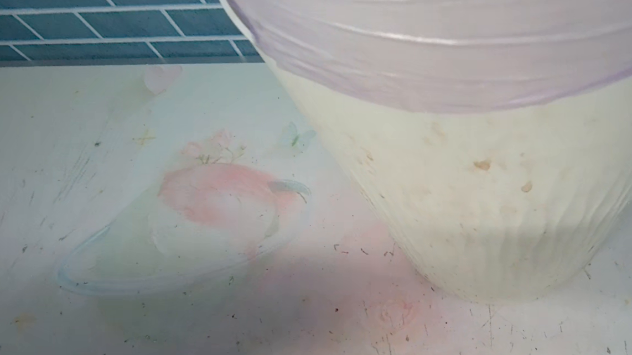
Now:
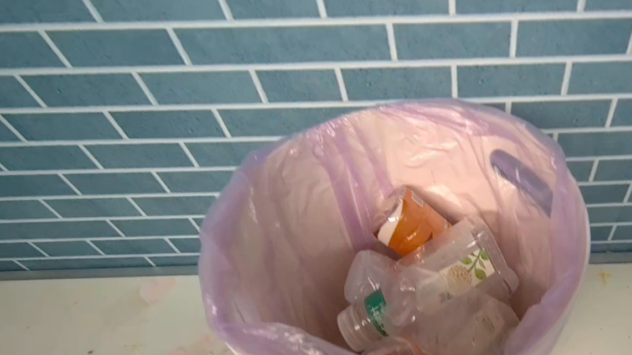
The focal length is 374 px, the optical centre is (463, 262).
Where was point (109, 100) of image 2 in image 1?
out of view
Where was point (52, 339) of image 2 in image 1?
[57, 129]
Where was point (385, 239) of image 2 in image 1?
out of view
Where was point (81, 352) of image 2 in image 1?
[88, 144]
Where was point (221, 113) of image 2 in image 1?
out of view
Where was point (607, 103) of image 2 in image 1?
out of view
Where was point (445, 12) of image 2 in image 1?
out of view
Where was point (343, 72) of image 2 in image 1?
out of view
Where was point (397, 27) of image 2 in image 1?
out of view
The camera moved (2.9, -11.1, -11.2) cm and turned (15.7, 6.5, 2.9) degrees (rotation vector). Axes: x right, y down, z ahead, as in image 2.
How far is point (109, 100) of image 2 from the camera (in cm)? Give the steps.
Same point in image 1: out of view, so can't triangulate
Depth by eye ≈ 42.3 cm
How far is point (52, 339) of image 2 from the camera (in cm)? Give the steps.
Same point in image 1: (57, 129)
Lens distortion: small, but non-square pixels can throw off triangulation
Depth by eye ≈ 55.6 cm
